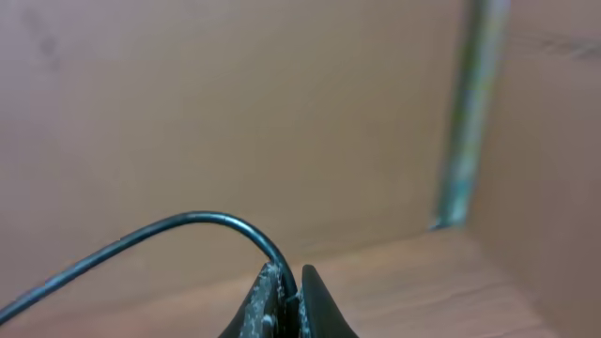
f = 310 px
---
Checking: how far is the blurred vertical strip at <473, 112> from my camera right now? 58.7 centimeters.
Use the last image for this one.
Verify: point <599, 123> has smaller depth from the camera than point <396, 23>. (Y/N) Y.
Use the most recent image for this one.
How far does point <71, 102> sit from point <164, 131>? 13.9 centimeters.
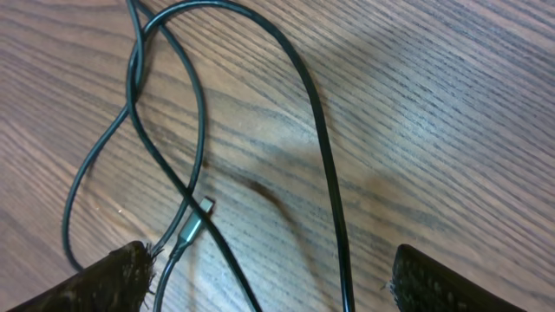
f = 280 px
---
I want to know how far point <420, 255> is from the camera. 8.2 centimeters.
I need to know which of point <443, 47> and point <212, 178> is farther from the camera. Point <212, 178>.
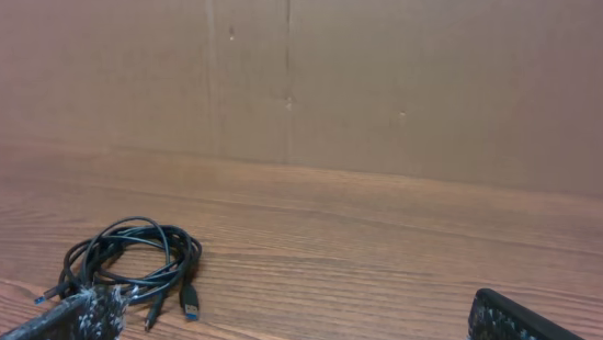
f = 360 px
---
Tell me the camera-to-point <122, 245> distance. 42.0 centimeters.
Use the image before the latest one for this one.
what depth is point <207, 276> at 19.4 centimeters.
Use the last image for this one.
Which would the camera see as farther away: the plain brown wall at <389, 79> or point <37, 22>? Point <37, 22>.
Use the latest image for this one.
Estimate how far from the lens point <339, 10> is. 54.8 centimeters.
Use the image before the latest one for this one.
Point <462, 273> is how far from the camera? 15.5 centimeters.
